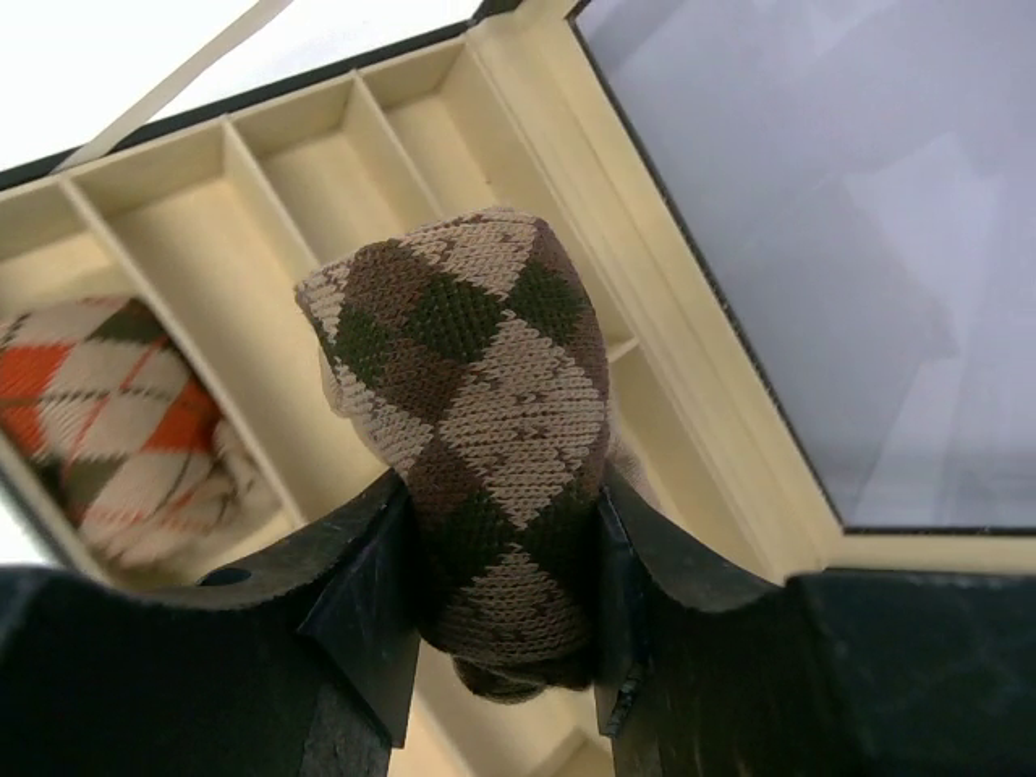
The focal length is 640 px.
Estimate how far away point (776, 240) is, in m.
0.285
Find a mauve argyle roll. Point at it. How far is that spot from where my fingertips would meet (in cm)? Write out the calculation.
Where the fingertips would meet: pixel (508, 464), depth ≈ 14.9 cm
Mauve argyle roll: pixel (458, 332), depth ≈ 10.3 cm
Forward = object depth - fingertip depth = 10.3 - 14.9 = -4.6 cm
Right of the fingertips ≈ -0.6 cm
Down from the fingertips ≈ -2.7 cm
Total distance = √(forward² + right² + down²) = √((-4.6)² + (-0.6)² + (-2.7)²) = 5.4 cm
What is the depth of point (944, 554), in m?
0.284
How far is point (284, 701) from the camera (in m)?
0.061
